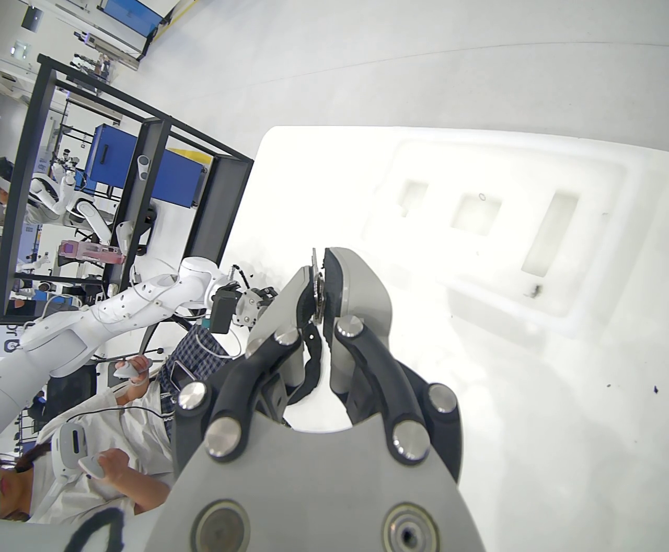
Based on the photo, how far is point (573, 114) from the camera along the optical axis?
72.7 centimetres

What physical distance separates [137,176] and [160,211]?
2.127 metres

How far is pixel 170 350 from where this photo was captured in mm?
2144

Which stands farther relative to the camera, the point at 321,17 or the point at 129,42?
the point at 129,42

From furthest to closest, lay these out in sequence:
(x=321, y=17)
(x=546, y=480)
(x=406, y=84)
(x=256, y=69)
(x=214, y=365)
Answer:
1. (x=256, y=69)
2. (x=321, y=17)
3. (x=406, y=84)
4. (x=214, y=365)
5. (x=546, y=480)

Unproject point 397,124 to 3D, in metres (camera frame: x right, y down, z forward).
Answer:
(0.326, -0.644, 1.118)

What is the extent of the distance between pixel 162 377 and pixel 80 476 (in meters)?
0.328

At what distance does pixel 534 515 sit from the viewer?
256 mm

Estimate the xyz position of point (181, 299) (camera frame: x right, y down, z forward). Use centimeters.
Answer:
(-29.7, 7.2, 50.5)

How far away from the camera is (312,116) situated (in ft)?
4.779

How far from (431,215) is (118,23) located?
20.790 ft

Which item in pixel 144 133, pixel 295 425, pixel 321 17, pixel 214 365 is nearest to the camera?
pixel 295 425

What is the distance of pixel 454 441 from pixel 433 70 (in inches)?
55.01

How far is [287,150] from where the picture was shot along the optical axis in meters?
0.603

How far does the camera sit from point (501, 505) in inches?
10.94

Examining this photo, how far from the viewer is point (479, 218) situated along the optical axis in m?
0.315

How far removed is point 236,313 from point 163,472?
0.638 meters

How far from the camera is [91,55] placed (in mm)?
3880

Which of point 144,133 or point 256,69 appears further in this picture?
point 256,69

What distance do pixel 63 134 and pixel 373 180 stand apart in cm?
494.6

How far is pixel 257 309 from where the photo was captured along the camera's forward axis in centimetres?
48.6

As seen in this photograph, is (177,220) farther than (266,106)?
Yes

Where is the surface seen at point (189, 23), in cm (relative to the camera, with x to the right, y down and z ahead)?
(-192.7, -342.7, 327.6)
